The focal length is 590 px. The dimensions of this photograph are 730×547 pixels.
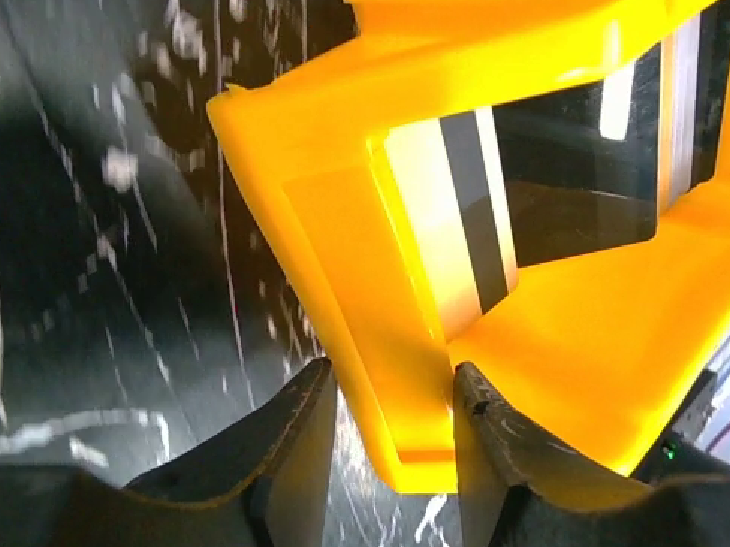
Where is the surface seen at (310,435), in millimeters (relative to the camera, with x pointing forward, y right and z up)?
(106, -10, -30)

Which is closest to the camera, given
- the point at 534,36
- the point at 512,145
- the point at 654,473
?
the point at 534,36

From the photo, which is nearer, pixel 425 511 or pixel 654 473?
pixel 425 511

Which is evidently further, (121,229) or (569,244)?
(569,244)

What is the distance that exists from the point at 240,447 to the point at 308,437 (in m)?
0.019

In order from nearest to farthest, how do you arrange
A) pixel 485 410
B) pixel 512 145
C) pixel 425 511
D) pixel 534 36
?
pixel 534 36 → pixel 485 410 → pixel 512 145 → pixel 425 511

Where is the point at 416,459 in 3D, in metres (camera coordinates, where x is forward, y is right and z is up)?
(0.148, 0.013, -0.048)

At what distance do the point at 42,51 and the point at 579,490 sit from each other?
11.2 cm

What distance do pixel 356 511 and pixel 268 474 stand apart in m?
0.145

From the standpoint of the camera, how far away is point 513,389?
16.4 centimetres

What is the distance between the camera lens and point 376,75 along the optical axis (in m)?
0.091

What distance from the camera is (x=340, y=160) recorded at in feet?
0.330

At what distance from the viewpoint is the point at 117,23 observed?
11.3 centimetres

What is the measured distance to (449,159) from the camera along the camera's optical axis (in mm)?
164

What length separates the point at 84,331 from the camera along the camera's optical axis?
126 mm

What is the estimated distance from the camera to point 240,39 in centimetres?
12.9

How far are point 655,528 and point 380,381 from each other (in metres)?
0.100

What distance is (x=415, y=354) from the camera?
0.130m

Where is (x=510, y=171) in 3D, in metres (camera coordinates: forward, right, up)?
(0.178, 0.045, 0.031)

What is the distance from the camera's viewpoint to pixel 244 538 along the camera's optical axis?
6.3 cm

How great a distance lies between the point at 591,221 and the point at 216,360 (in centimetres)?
13.1

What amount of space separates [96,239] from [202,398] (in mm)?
50

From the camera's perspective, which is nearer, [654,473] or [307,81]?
[307,81]
